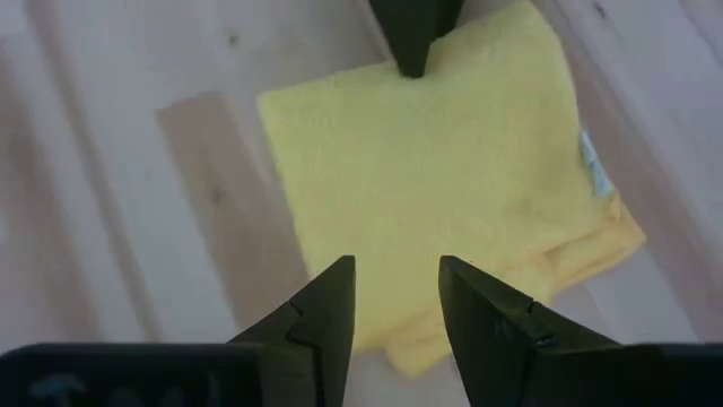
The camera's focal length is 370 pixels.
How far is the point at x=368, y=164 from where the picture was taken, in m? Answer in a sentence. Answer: It's roughly 0.194 metres from the lens.
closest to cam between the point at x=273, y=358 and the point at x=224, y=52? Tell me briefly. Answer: Going with the point at x=273, y=358.
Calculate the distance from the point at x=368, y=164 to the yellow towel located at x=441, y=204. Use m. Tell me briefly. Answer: About 0.043 metres apart.
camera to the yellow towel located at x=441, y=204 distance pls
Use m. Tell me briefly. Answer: 0.193 metres.
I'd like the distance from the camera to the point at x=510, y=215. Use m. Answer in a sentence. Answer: It's roughly 0.194 metres from the lens.
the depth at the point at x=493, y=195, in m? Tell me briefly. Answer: Around 0.194 metres.
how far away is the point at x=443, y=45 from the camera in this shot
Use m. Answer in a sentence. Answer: Its depth is about 0.200 metres.
